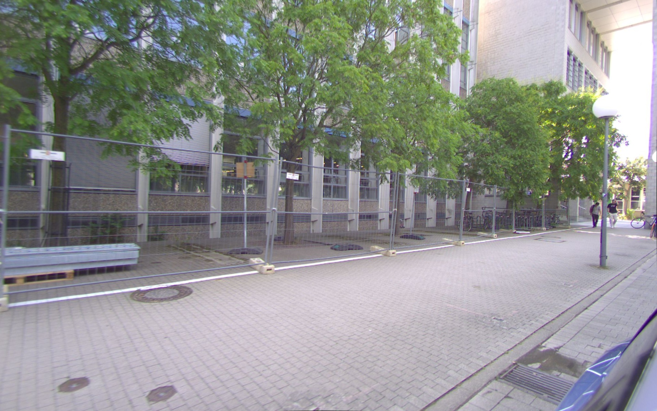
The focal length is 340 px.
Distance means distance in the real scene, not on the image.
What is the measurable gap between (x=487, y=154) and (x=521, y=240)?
406 centimetres

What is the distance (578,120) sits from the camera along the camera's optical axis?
16.8 meters

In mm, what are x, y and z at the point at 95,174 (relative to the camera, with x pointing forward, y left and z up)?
(11498, 7726, 884)

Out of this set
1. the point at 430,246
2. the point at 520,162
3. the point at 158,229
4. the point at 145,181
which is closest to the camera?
the point at 430,246

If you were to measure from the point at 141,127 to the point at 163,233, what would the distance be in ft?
28.9

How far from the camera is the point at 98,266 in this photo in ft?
18.1

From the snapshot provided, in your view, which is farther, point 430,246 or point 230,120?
point 430,246

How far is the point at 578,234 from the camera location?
15.3m

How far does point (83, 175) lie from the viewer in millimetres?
11314

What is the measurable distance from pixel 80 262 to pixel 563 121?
846 inches

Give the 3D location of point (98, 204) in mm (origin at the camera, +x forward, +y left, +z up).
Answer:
(11552, 7671, -93)

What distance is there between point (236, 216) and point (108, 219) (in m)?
4.93

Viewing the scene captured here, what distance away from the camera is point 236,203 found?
1489 cm

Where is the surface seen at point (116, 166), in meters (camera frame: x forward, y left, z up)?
(11.91, 7.28, 1.18)

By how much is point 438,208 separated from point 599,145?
10.6 m

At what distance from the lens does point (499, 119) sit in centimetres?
1469

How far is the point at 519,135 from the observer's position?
14739mm

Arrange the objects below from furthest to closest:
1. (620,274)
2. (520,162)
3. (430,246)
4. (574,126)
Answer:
1. (574,126)
2. (520,162)
3. (430,246)
4. (620,274)

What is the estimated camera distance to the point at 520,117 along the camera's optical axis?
47.1 feet

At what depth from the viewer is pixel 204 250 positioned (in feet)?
26.7

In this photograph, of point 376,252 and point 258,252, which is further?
point 376,252

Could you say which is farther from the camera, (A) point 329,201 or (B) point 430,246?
(A) point 329,201

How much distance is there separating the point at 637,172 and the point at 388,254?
51801 mm
